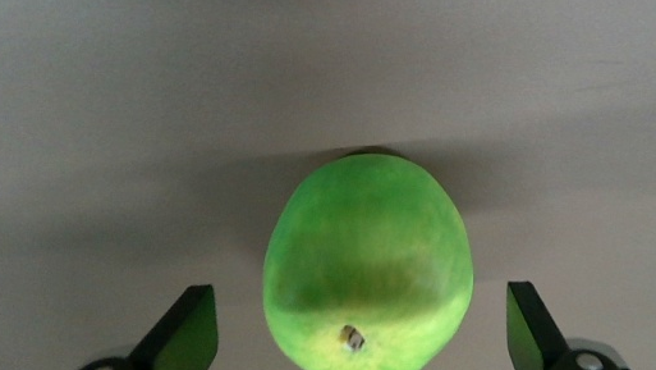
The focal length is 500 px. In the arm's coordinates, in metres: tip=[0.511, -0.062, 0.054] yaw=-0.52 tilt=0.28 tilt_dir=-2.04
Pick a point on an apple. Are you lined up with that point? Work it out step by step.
Apple: at (367, 272)
Going straight down, the gripper lands at: (361, 292)
Error right in the picture ≈ 0.002 m
Error up in the picture ≈ 0.008 m
Picture right, in the arm's axes = (cos(yaw), sin(yaw)) = (cos(-0.52), sin(-0.52)) = (0.868, -0.497)
Picture up, in the arm's axes = (-sin(yaw), cos(yaw)) = (0.497, 0.868)
Move = error right · picture right + error up · picture up = 0.002 · (0.868, -0.497) + 0.008 · (0.497, 0.868) = (0.006, 0.006) m
Goal = tip + move = (0.511, -0.062) + (0.006, 0.006) = (0.517, -0.056) m
Distance to move = √(0.006² + 0.006²) = 0.008 m
Lined up (within 0.02 m)? 0.008 < 0.02, so yes
